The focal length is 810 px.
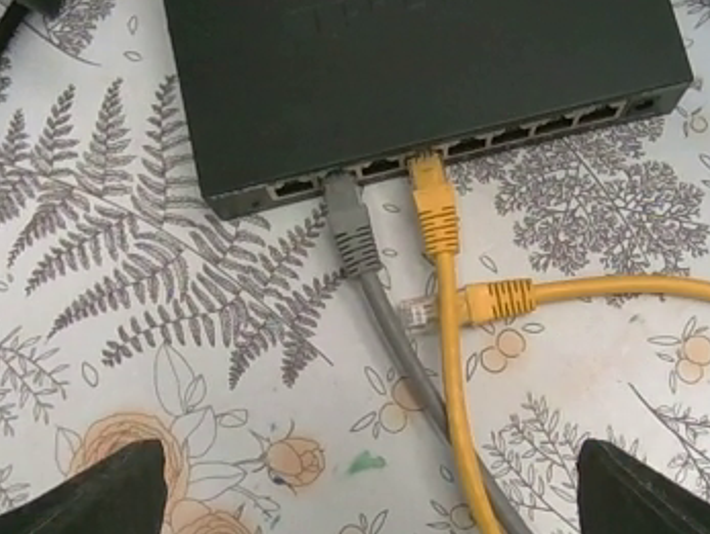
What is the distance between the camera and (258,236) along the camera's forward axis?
11.05 inches

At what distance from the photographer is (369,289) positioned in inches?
10.12

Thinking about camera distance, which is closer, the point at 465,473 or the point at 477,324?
the point at 465,473

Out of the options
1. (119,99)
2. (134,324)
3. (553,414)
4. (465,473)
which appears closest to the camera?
(465,473)

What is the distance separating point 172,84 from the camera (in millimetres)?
298

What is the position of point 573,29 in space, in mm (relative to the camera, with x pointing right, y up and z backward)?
(69, 74, -261)

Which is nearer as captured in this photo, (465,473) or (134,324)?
(465,473)

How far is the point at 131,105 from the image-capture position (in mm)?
297

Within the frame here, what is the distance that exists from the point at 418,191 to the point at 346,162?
24 millimetres

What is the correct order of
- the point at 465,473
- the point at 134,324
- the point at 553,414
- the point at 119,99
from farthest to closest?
the point at 119,99 > the point at 134,324 > the point at 553,414 > the point at 465,473

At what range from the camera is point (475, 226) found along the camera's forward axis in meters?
0.27

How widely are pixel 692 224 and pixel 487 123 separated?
0.08 m

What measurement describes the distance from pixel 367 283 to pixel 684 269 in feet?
0.34

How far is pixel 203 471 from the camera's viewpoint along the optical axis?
26.3 centimetres

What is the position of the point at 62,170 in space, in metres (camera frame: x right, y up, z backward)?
(-0.104, 0.034, -0.294)

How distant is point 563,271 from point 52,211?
0.588ft

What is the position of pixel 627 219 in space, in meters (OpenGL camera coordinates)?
(0.091, 0.015, -0.269)

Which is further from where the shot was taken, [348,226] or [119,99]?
[119,99]

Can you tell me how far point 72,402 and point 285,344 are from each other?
2.98 inches

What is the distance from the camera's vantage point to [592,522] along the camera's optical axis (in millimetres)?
134

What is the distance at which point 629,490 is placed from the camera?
4.49 inches

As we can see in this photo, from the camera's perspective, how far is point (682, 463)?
24.8 cm

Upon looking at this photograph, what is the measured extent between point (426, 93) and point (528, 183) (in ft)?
0.15
